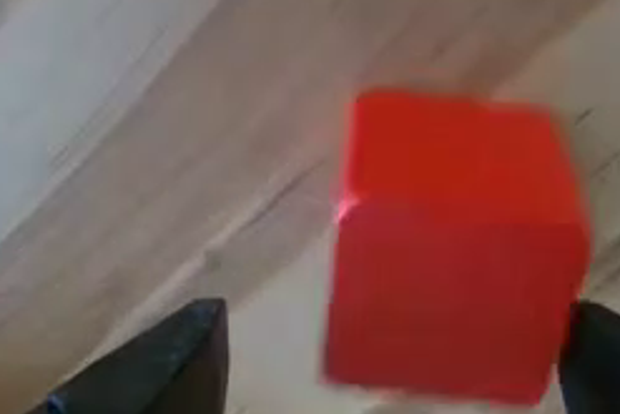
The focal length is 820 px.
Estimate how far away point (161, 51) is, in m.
0.11
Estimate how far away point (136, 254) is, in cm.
12.6
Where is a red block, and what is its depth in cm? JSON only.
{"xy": [465, 234], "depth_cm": 8.9}
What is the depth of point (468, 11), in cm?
10.1
